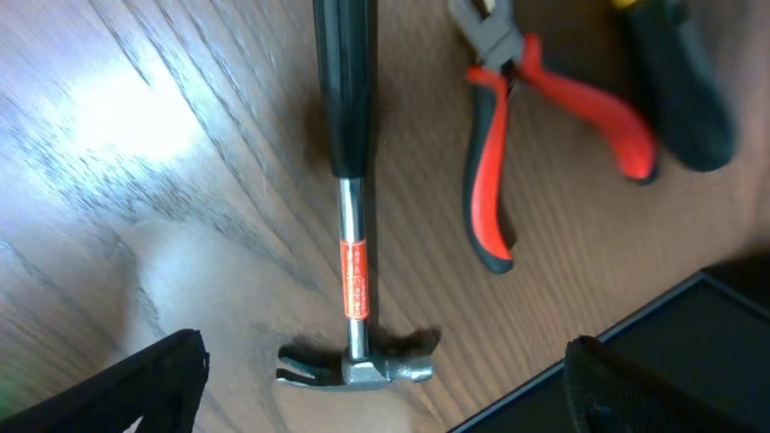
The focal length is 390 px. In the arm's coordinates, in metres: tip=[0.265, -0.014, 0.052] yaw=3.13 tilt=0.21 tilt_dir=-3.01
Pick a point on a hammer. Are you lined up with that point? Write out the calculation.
Hammer: pixel (362, 371)
Where the gripper would land: (355, 249)
Gap right in the image ≈ 0.002 m
Gap up in the image ≈ -0.058 m
Image right, in the arm's axes = (cos(yaw), sin(yaw)) = (cos(3.13), sin(3.13)) = (-1.000, 0.012)
Image up, in the arm's axes = (-sin(yaw), cos(yaw)) = (-0.012, -1.000)
Move = gap right * image right + gap up * image up = 0.002 * (-1.000, 0.012) + (-0.058) * (-0.012, -1.000) = (-0.001, 0.058) m
Target = tip + move = (0.265, -0.014) + (-0.001, 0.058) = (0.264, 0.044) m
Distance to move = sqrt((-0.001)^2 + 0.058^2) = 0.058 m
Lined up (within 0.02 m)? 0.058 >= 0.02, so no
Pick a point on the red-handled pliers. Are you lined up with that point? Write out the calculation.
Red-handled pliers: pixel (507, 49)
Where the gripper would land: (355, 249)
Gap right in the image ≈ 0.050 m
Gap up in the image ≈ 0.068 m
Image right, in the arm's axes = (cos(yaw), sin(yaw)) = (cos(3.13), sin(3.13)) = (-1.000, 0.012)
Image up, in the arm's axes = (-sin(yaw), cos(yaw)) = (-0.012, -1.000)
Move = gap right * image right + gap up * image up = 0.050 * (-1.000, 0.012) + 0.068 * (-0.012, -1.000) = (-0.051, -0.067) m
Target = tip + move = (0.265, -0.014) + (-0.051, -0.067) = (0.214, -0.081) m
Distance to move = sqrt((-0.051)^2 + (-0.067)^2) = 0.084 m
Lined up (within 0.02 m)? 0.084 >= 0.02, so no
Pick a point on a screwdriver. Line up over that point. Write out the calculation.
Screwdriver: pixel (686, 112)
Where the gripper would land: (355, 249)
Gap right in the image ≈ 0.118 m
Gap up in the image ≈ 0.048 m
Image right, in the arm's axes = (cos(yaw), sin(yaw)) = (cos(3.13), sin(3.13)) = (-1.000, 0.012)
Image up, in the arm's axes = (-sin(yaw), cos(yaw)) = (-0.012, -1.000)
Move = gap right * image right + gap up * image up = 0.118 * (-1.000, 0.012) + 0.048 * (-0.012, -1.000) = (-0.119, -0.047) m
Target = tip + move = (0.265, -0.014) + (-0.119, -0.047) = (0.146, -0.061) m
Distance to move = sqrt((-0.119)^2 + (-0.047)^2) = 0.128 m
Lined up to begin with (within 0.02 m)? 0.128 >= 0.02, so no
